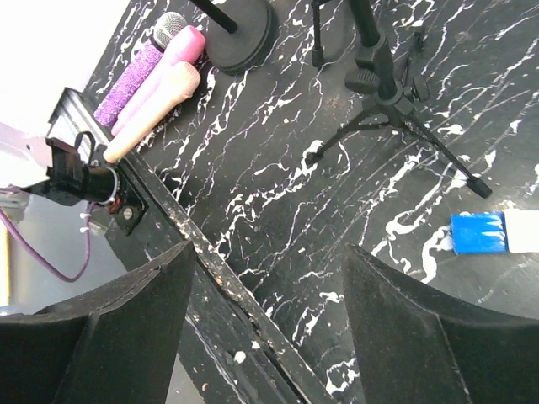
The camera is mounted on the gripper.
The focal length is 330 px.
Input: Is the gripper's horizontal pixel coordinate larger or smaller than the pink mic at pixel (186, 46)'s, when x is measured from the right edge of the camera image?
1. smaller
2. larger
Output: 1
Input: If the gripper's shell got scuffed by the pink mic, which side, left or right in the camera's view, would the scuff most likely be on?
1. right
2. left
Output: 2
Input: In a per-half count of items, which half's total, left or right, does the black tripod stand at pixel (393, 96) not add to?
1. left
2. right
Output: 1
